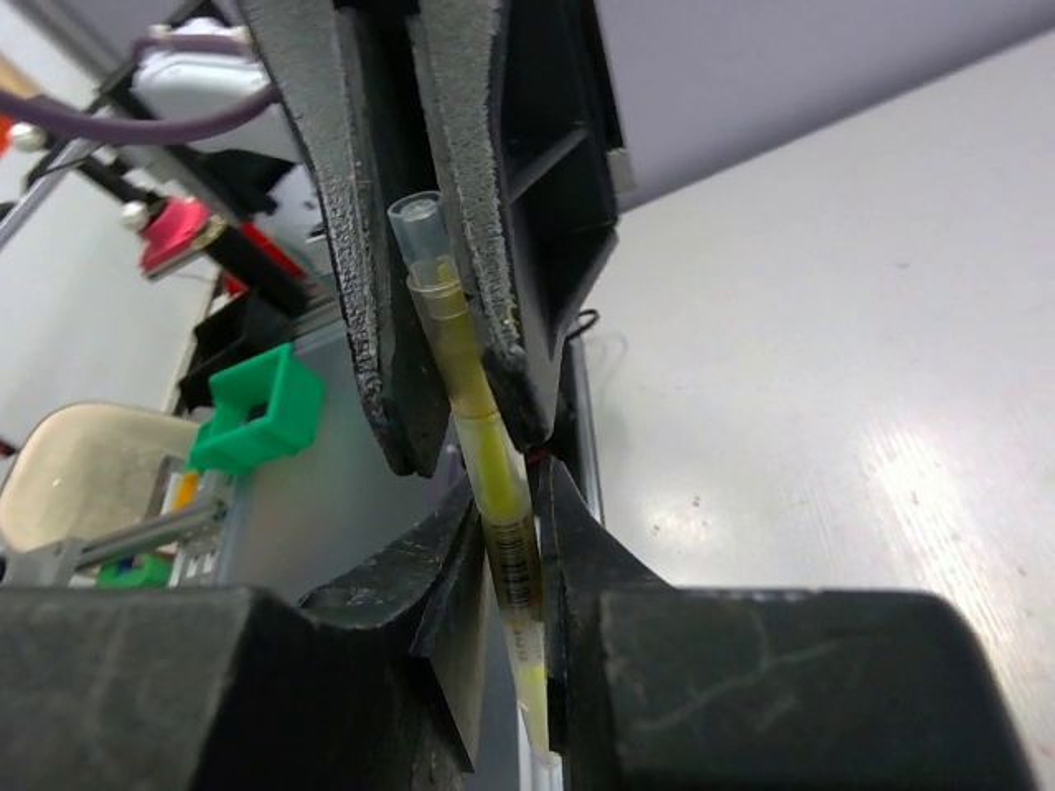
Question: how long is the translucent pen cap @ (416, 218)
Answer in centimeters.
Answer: 1.2 centimeters.

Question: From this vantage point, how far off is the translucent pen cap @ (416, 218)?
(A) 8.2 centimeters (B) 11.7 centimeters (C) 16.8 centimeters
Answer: A

